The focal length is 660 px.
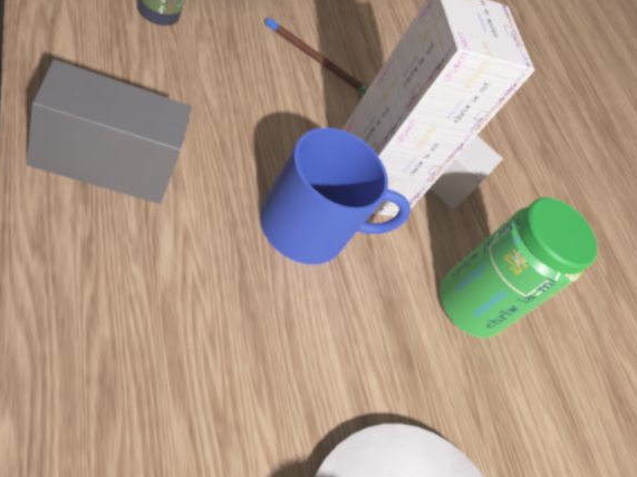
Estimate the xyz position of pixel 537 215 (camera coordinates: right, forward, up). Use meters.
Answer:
(0.169, 0.507, 0.018)

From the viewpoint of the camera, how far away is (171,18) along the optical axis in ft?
2.116

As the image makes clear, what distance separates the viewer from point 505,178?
73.6 centimetres

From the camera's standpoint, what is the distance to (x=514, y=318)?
0.560 meters

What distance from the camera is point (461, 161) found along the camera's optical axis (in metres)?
0.638

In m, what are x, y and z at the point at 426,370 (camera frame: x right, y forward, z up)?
(0.091, 0.555, -0.111)

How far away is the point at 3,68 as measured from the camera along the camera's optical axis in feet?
1.797

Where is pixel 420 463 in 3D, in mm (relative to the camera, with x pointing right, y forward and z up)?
(76, 496, -168)

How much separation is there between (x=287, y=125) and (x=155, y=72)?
0.433ft

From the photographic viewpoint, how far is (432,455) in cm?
50.1

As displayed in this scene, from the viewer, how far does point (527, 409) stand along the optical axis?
57.5 cm

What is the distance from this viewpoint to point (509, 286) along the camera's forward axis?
528 millimetres

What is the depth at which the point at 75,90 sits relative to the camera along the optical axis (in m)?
0.473

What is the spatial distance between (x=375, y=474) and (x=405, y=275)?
186mm
